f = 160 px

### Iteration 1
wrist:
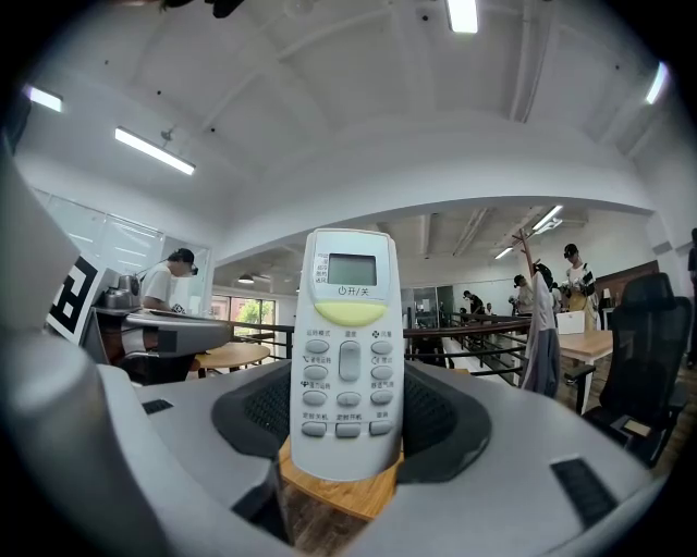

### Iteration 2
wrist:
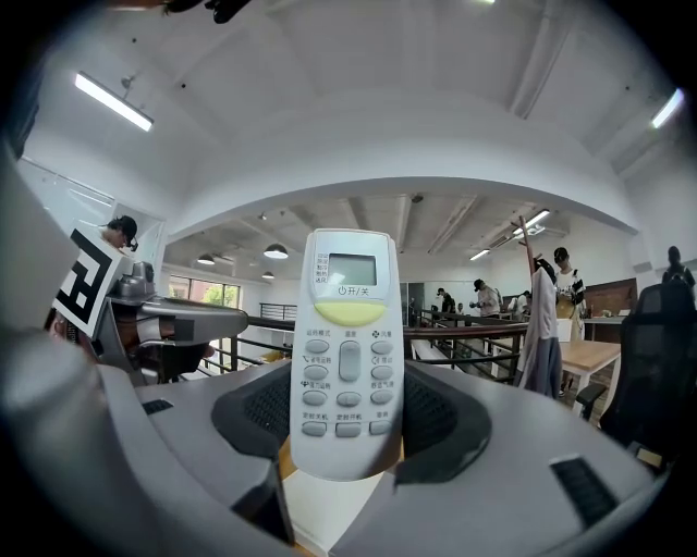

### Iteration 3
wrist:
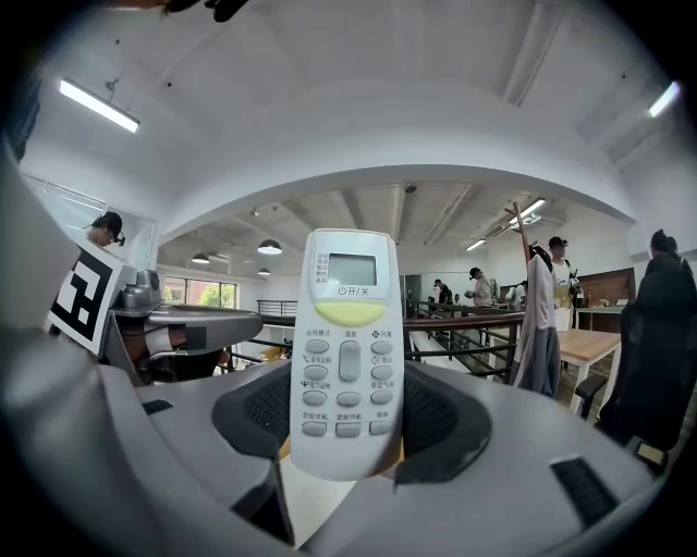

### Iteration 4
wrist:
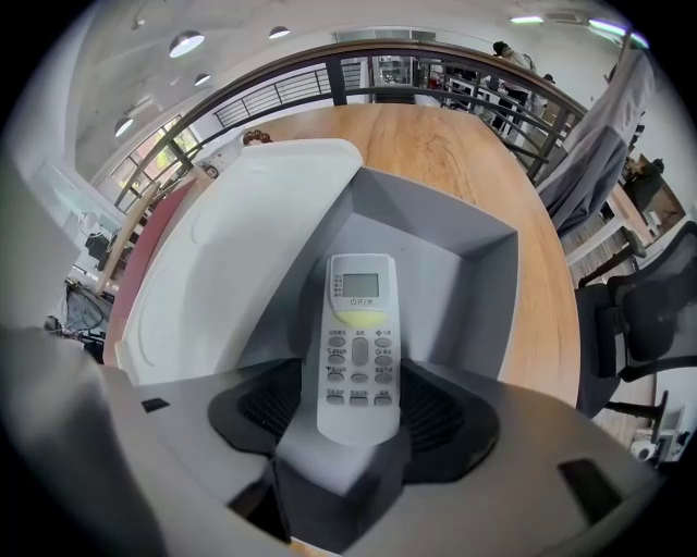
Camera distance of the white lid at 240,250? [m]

about 0.08 m

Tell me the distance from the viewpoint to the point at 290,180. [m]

about 0.10 m

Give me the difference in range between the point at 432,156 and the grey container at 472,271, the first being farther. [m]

about 0.08 m

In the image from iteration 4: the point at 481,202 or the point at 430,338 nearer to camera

the point at 430,338

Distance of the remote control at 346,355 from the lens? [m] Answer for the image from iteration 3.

about 0.07 m

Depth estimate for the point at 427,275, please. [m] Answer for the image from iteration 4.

about 0.13 m

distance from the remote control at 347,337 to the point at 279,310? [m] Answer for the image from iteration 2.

about 7.12 m

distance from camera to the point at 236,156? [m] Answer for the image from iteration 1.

about 2.03 m

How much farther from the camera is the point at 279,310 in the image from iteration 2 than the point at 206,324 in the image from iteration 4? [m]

6.38 m

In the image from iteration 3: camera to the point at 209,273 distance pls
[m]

about 4.50 m

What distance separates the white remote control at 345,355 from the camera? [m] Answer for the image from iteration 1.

about 0.07 m

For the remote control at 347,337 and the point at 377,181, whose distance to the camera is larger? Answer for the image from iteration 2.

the point at 377,181

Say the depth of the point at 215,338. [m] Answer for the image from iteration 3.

about 0.10 m

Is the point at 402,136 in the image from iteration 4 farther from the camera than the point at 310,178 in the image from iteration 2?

no

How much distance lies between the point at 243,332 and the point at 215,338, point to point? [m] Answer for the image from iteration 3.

about 0.03 m

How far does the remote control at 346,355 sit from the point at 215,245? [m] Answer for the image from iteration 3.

about 6.41 m

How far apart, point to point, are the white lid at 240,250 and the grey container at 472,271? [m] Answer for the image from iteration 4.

about 0.18 m

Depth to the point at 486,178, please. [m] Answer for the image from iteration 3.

about 1.03 m

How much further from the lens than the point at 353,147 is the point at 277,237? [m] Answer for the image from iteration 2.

about 3.76 m

